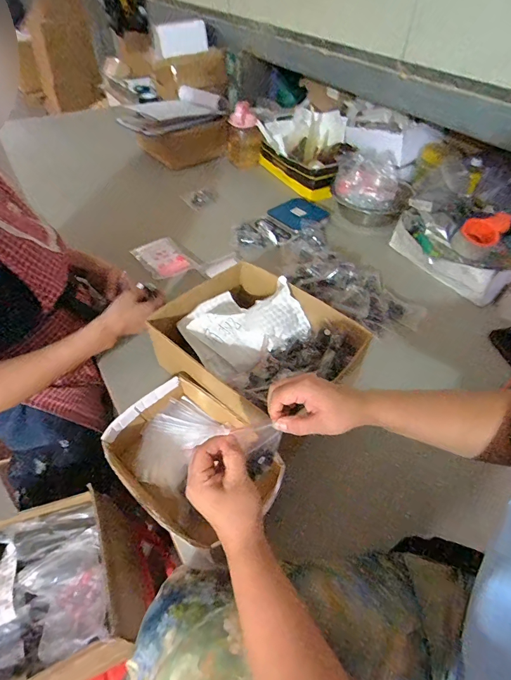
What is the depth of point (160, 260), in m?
0.905
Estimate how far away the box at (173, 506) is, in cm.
55.5
